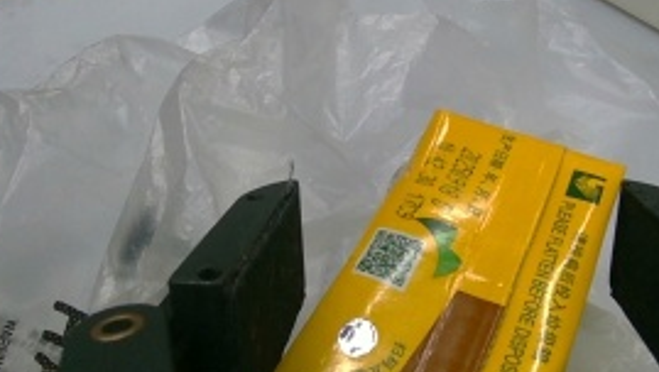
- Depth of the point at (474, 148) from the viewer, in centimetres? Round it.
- 10 centimetres or so.
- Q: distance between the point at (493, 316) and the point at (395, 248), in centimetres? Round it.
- Around 2 centimetres.
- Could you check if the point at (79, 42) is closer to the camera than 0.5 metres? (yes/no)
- yes
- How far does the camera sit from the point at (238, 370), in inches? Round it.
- Roughly 3 inches from the viewpoint.
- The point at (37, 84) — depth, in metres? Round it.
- Roughly 0.31 metres.
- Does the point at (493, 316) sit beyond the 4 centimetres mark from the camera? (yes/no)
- yes
